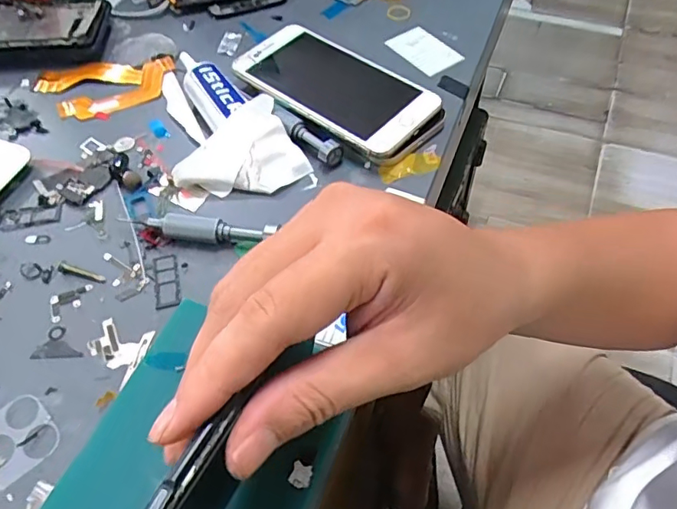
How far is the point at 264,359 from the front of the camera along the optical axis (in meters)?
0.172

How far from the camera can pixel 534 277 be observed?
23.2 cm

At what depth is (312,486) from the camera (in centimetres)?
23.9

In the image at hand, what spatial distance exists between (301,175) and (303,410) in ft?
0.712

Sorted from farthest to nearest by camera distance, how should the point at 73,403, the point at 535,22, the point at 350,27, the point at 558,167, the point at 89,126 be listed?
the point at 535,22 → the point at 558,167 → the point at 350,27 → the point at 89,126 → the point at 73,403

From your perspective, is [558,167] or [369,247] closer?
[369,247]

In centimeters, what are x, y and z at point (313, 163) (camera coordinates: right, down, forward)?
(-1.7, -6.4, 37.3)

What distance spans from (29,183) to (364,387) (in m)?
0.304

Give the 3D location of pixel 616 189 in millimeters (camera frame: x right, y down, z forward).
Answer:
(704, -164, 1344)

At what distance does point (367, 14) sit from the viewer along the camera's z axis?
0.489 m

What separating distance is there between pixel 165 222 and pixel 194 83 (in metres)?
0.128

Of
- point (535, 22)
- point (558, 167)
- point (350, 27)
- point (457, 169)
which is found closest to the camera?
point (350, 27)

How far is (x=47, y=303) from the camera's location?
0.313 meters

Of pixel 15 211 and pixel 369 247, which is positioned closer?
pixel 369 247

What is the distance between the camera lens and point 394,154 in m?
0.369

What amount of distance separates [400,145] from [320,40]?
13.6 centimetres

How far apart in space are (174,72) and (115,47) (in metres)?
0.076

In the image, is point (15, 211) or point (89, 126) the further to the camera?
point (89, 126)

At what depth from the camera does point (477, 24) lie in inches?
25.85

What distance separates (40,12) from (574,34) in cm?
181.0

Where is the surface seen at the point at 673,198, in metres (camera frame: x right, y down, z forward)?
(0.842, -0.140, 1.337)

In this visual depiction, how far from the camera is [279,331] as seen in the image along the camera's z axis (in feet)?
0.563

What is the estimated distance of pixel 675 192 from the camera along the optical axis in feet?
4.391
